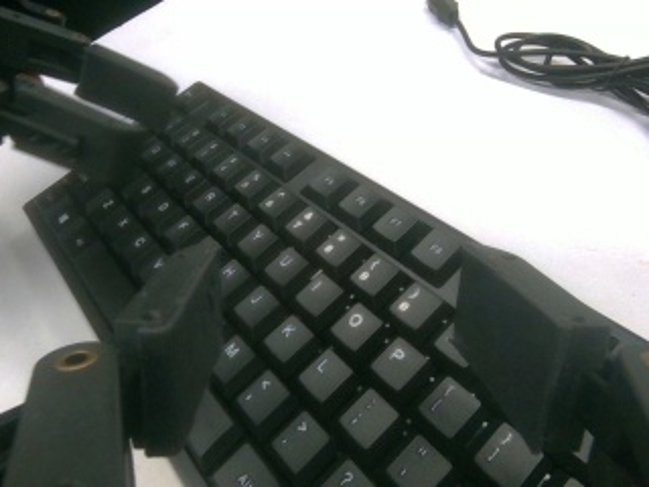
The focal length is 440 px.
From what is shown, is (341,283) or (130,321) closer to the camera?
(130,321)

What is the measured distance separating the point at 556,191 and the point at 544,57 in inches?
3.67

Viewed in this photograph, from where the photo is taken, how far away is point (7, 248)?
239 mm

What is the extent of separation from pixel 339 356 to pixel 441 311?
0.04m

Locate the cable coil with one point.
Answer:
[601, 65]

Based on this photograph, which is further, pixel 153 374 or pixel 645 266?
pixel 645 266

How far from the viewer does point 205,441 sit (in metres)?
0.14

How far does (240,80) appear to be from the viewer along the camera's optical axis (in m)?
0.30

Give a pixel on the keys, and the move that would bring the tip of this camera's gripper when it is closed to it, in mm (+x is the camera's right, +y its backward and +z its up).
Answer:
[297,234], offset (-14, -66, 10)

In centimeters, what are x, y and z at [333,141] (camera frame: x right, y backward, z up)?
(0.5, -24.5, 5.7)

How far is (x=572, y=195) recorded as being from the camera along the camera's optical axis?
0.20 metres

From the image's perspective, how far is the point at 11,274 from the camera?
0.23 m

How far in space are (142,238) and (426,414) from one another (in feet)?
0.46

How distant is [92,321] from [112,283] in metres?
0.02

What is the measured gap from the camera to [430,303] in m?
0.15

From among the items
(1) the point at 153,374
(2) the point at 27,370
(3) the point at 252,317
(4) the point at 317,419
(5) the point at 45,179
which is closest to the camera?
(1) the point at 153,374

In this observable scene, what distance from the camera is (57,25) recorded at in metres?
0.20

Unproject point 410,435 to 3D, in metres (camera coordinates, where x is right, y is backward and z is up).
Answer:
(0.025, -0.129, -0.056)

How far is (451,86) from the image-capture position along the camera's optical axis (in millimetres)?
255
